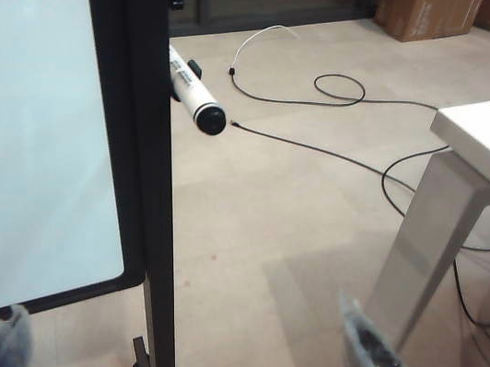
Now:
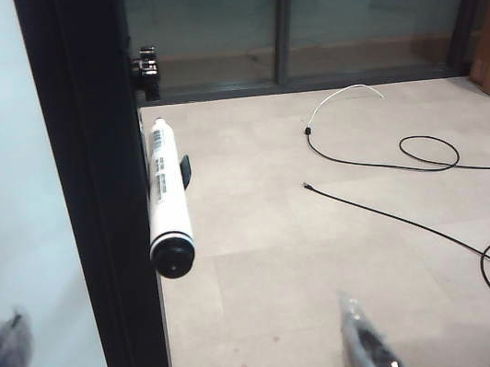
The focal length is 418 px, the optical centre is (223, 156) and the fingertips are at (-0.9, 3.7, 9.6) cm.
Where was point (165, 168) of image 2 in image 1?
[182, 67]
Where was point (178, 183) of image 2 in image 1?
[196, 76]
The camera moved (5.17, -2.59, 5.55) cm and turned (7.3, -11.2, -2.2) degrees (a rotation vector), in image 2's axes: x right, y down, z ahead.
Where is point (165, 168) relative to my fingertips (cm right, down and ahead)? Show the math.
In image 1: (182, 67)
Lens distortion: small
Corrected for the turn = (182, 67) rotated by (-7.3, 11.2, 2.2) degrees = (266, 122)
Shift in x = 266 − 165 = 101 px
Pixels from centre = 266 − 223 = 43 px
Depth = (focal length × move right − pixels from centre × move ahead) / shift = (418 × 5.17 − 43 × 5.55) / 101 = (2161.06 − 238.65) / 101 = 1922.41 / 101 = 19.0 cm
Right of the camera = (x − centre x) × depth / focal length = (165 − 223) × 19.0 / 418 = -2.6 cm
Down from the camera = (y − centre y) × depth / focal length = (168 − 156) × 19.0 / 418 = 0.5 cm
Offset = (right, down, depth) − fingertips = (-2.6, 0.5, 19.0) − (-0.9, 3.7, 9.6) = (-1.7, -3.2, 9.4) cm
Between the fingers? no
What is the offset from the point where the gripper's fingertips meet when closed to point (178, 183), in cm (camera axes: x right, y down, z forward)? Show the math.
In image 1: (196, 76)
Lens distortion: small
Corrected for the turn = (196, 76) rotated by (-7.3, 11.2, 2.2) degrees = (280, 131)
Shift in x = 280 − 178 = 102 px
Pixels from centre = 280 − 223 = 57 px
Depth = (focal length × move right − pixels from centre × move ahead) / shift = (418 × 5.17 − 57 × 5.55) / 102 = (2161.06 − 316.35) / 102 = 1844.71 / 102 = 18.1 cm
Right of the camera = (x − centre x) × depth / focal length = (178 − 223) × 18.1 / 418 = -1.9 cm
Down from the camera = (y − centre y) × depth / focal length = (183 − 156) × 18.1 / 418 = 1.2 cm
Offset = (right, down, depth) − fingertips = (-1.9, 1.2, 18.1) − (-0.9, 3.7, 9.6) = (-1.0, -2.5, 8.5) cm
Between the fingers? no
